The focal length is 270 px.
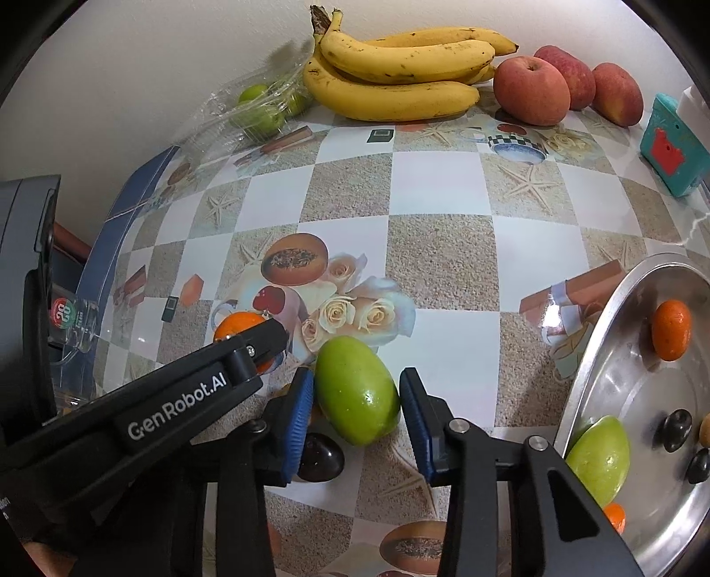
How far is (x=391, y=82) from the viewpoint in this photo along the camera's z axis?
0.566 ft

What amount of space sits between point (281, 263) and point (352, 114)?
0.151 meters

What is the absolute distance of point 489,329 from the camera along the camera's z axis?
0.129 meters

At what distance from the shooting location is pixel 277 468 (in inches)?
2.47

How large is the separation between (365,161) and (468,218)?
91mm

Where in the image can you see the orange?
(238, 324)

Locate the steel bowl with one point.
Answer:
(626, 370)

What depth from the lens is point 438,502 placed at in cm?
10.8

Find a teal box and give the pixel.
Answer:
(670, 147)

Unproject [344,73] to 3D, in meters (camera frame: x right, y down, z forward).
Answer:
(-0.009, -0.215, 0.185)

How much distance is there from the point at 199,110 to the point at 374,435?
0.440 meters

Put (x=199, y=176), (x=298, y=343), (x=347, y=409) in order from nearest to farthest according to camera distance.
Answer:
(x=347, y=409)
(x=298, y=343)
(x=199, y=176)

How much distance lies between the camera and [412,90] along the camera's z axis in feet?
0.554

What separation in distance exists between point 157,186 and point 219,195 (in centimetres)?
21.3

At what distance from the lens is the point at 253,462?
0.062 metres

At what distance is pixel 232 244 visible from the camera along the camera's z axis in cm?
20.4

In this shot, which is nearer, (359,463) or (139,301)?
(359,463)

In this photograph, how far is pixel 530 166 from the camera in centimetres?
14.9

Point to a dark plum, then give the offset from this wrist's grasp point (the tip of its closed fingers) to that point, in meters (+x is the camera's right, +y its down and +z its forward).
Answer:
(320, 457), offset (-0.017, 0.037, -0.013)

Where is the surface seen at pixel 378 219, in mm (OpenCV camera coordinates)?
(16, -55, 168)

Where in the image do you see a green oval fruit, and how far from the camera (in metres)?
(357,391), 0.108 metres

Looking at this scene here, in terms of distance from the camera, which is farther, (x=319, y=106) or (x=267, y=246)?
(x=319, y=106)
